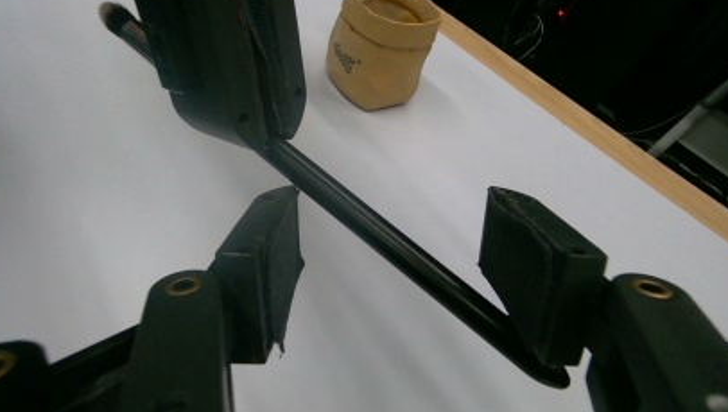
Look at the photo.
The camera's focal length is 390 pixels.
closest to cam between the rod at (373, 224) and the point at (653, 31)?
the rod at (373, 224)
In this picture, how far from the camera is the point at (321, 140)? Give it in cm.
28.4 cm
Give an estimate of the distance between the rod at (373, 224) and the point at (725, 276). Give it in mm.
326 mm
